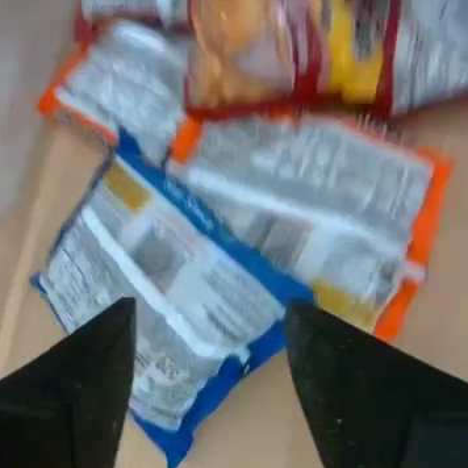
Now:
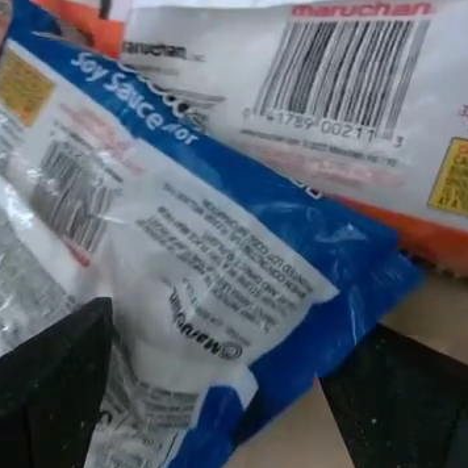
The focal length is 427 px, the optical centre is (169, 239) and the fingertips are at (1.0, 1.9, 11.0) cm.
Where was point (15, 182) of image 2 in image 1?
[122, 243]
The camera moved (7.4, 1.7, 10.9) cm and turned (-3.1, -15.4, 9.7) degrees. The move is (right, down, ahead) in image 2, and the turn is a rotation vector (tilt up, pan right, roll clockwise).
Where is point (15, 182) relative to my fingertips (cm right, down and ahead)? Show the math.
Match in image 1: (122, 243)
Lens distortion: small
Without the rotation = (122, 243) rotated by (3.1, 15.4, -9.7) degrees = (236, 218)
Disparity in x = 236 - 15 = 221 px
Pixels from centre = 236 - 169 = 67 px
Depth = (focal length * move right - pixels from centre * move ahead) / disparity = (427 * 7.4 - 67 * 10.9) / 221 = (3159.8 - 730.3) / 221 = 2429.5 / 221 = 11.0 cm
Right of the camera = (x - centre x) * depth / focal length = (15 - 169) * 11.0 / 427 = -4.0 cm
Down from the camera = (y - centre y) * depth / focal length = (182 - 239) * 11.0 / 427 = -1.5 cm
From the fingertips = (right, down, depth) - fingertips = (-4.0, -1.5, 11.0) - (1.0, 1.9, 11.0) = (-5.0, -3.4, 0.0) cm
If I closed now, would that point be between the fingertips? no
